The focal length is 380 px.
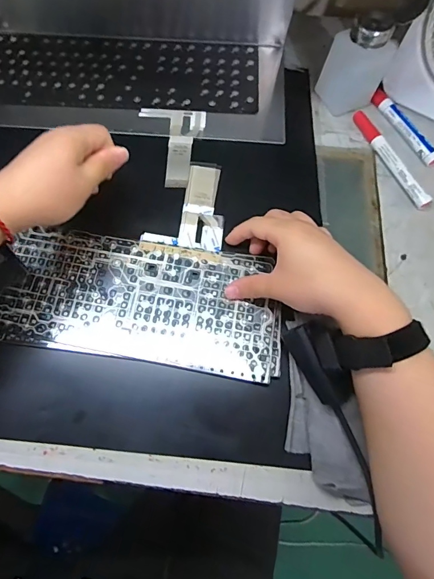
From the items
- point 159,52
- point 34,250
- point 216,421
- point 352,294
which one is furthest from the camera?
point 159,52

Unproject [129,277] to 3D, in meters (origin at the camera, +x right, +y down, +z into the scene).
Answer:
(-0.091, -0.012, 0.384)

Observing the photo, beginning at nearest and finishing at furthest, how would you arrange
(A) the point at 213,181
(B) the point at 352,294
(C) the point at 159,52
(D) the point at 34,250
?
(B) the point at 352,294 → (D) the point at 34,250 → (A) the point at 213,181 → (C) the point at 159,52

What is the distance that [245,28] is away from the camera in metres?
0.53

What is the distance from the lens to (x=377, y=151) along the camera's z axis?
0.46 m

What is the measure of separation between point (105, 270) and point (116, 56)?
319 millimetres

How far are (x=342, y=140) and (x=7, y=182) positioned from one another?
1.265 feet

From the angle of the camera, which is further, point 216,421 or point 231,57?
point 231,57

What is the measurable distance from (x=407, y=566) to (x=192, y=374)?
0.21m

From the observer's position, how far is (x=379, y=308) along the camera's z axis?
1.000 ft

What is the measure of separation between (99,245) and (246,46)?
358 mm

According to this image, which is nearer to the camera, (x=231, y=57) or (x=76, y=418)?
(x=76, y=418)

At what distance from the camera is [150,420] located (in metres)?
0.34

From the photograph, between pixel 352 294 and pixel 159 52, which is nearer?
pixel 352 294

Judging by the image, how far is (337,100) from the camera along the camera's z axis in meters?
0.48

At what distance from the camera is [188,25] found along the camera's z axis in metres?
0.53

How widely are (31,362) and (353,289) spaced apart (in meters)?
0.29

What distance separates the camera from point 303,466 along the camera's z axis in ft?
1.11

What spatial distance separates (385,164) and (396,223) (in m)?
0.08

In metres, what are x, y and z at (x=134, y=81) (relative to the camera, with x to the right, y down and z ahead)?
(-0.109, -0.272, 0.481)

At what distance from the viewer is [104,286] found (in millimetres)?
378

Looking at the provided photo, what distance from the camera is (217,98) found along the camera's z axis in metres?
0.48

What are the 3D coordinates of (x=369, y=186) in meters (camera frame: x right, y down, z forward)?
(0.174, -0.120, 0.457)
